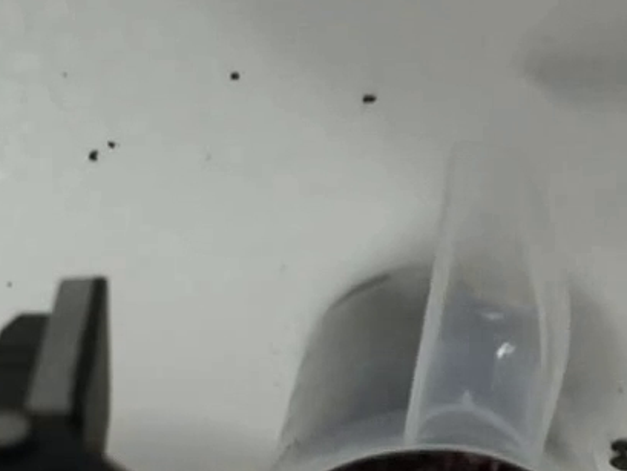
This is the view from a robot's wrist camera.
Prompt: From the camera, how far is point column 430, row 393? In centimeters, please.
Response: Approximately 24.4 cm.

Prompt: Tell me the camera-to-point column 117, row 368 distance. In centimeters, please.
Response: Approximately 33.5 cm.

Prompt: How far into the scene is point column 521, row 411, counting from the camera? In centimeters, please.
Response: Approximately 24.8 cm.

